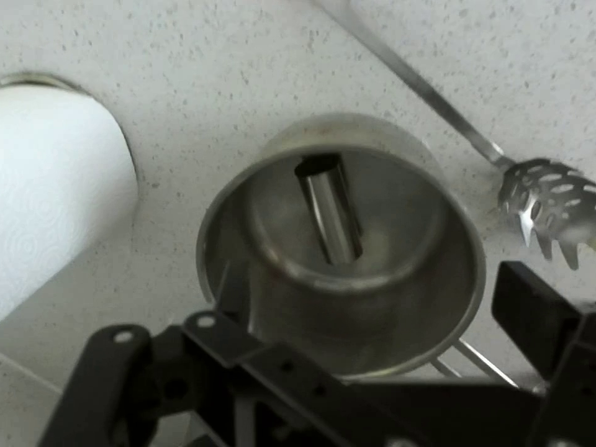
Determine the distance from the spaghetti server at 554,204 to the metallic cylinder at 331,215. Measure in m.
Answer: approx. 0.154 metres
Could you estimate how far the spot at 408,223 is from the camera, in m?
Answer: approx. 0.358 metres
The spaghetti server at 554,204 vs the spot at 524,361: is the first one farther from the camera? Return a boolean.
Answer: false
